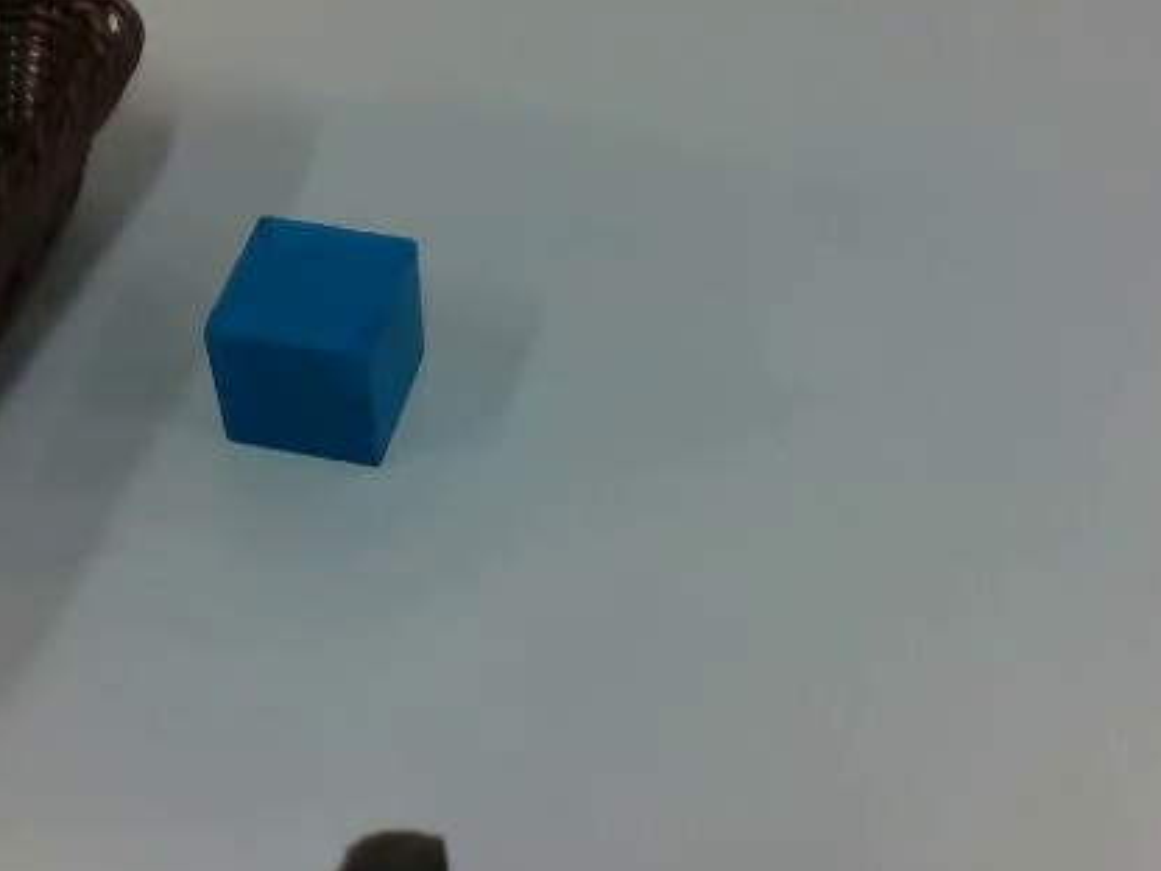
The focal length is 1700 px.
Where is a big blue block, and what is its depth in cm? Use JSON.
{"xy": [316, 325], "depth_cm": 48.0}
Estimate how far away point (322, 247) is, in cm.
50.2
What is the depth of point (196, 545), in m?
0.489
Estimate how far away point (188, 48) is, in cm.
64.4
